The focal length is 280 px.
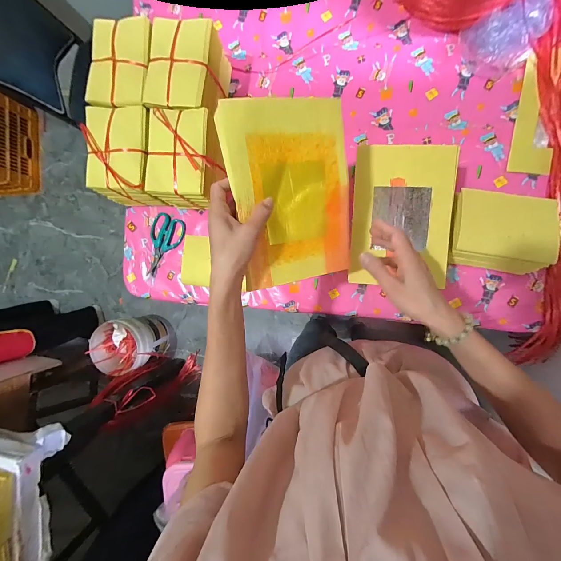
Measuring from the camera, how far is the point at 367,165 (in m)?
0.466

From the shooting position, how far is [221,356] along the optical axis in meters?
0.344

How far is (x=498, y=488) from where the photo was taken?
0.179m

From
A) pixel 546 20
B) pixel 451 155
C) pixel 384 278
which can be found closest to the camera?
pixel 384 278

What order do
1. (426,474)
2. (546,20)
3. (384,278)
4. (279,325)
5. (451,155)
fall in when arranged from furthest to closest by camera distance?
(279,325) → (546,20) → (451,155) → (384,278) → (426,474)

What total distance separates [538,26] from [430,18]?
18.9cm

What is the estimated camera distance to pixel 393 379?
1.118ft

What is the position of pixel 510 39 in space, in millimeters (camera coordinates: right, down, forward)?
(403, -422, 483)

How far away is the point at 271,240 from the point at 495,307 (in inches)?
19.81

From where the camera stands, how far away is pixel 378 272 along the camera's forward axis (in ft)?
1.149

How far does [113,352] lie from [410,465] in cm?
140.1

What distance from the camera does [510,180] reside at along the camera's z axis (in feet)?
1.800

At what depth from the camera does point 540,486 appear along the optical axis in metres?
0.192

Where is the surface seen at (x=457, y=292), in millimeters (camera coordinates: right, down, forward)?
(367, 24, 572)

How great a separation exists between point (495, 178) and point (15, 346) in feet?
5.395

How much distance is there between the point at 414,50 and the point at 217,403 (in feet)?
2.493

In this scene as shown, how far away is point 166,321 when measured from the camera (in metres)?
1.504

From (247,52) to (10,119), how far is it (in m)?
1.378

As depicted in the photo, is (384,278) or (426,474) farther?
(384,278)

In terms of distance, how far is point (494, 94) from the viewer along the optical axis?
550 mm

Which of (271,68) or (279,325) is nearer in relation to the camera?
(271,68)

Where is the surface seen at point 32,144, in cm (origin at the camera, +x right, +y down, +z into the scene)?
(-125.7, -68.9, 140.3)

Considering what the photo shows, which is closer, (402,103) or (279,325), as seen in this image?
(402,103)
